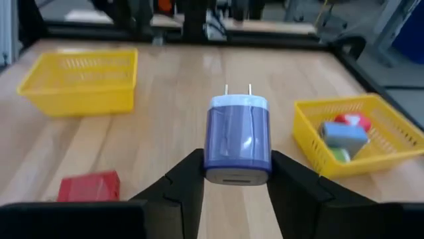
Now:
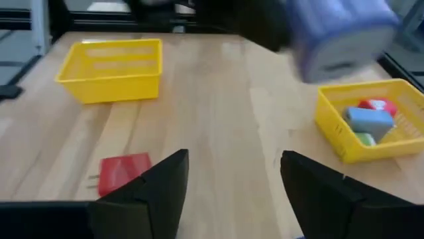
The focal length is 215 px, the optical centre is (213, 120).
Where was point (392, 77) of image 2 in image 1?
[366, 91]
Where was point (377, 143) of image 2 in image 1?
[351, 159]
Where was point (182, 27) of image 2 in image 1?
[162, 38]
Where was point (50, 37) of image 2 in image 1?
[20, 45]
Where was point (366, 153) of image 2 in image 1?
[340, 170]
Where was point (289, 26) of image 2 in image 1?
moved
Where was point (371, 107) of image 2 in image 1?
[346, 122]
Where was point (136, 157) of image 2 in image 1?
[102, 176]
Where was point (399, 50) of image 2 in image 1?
[375, 65]
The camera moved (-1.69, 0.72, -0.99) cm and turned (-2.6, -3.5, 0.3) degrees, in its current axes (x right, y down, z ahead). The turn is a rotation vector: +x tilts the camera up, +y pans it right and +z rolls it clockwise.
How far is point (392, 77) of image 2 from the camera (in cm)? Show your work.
Same point in image 1: (366, 91)
Lens distortion: small
Without the rotation = (366, 91) rotated by (2.6, 3.5, -0.3) degrees = (388, 78)
Parallax in x = 388 - 392 = -4 px, too small to triangulate
Depth by eye ≈ 42.8 cm
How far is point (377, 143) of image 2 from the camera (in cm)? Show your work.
Same point in image 1: (351, 159)
Lens distortion: small
Without the rotation = (351, 159) rotated by (2.6, 3.5, -0.3) degrees = (369, 150)
Parallax in x = 369 - 377 = -8 px, too small to triangulate
Depth by eye ≈ 31.4 cm
